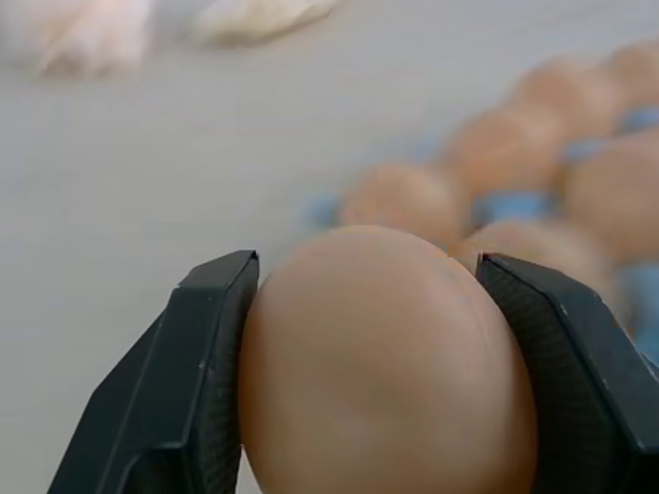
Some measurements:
**Question:** Estimate how far from the lens the point at (440,203) is.
**Answer:** Roughly 17.8 cm

**Question:** Is the point at (406,263) out past 13 cm from the camera? Answer yes or no.
**Answer:** No

**Question:** Give the depth of the egg near (380,402) relative to the camera.
**Answer:** Roughly 7.0 cm

**Question:** What's the depth of the point at (109,13) in this frame?
**Answer:** Roughly 36.7 cm

